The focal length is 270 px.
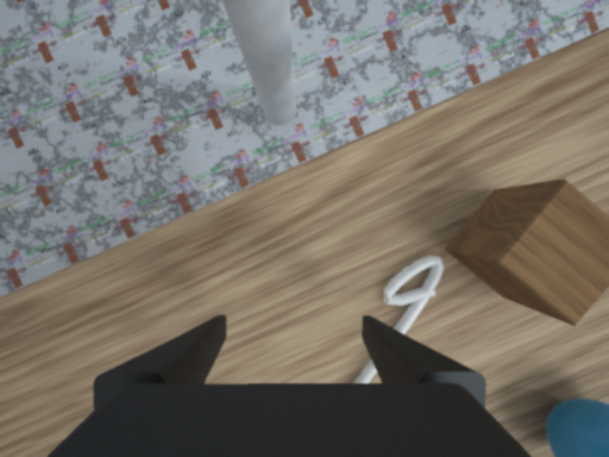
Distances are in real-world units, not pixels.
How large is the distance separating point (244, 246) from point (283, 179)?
0.05 metres

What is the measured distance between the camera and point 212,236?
0.17m

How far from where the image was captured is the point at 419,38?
75.2 cm

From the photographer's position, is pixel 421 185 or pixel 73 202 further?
pixel 73 202

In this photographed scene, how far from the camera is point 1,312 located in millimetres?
166

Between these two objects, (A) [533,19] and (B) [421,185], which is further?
(A) [533,19]

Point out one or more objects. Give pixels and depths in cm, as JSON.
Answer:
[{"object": "block", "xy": [539, 248], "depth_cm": 11.9}, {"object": "ball", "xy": [579, 429], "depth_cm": 14.2}]

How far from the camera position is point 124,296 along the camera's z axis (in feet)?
0.54

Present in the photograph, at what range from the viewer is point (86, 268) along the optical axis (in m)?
0.17

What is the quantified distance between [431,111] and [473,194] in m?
0.06

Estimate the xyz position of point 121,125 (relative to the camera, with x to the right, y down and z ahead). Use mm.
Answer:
(-506, -285, 759)

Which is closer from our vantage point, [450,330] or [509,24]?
[450,330]

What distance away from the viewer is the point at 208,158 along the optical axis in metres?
0.76

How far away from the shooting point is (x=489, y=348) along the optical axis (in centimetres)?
16.8

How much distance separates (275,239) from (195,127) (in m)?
0.72

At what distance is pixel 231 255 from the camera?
16.5 cm

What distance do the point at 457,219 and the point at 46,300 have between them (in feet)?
0.83

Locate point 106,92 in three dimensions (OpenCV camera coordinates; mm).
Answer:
(-546, -375, 755)
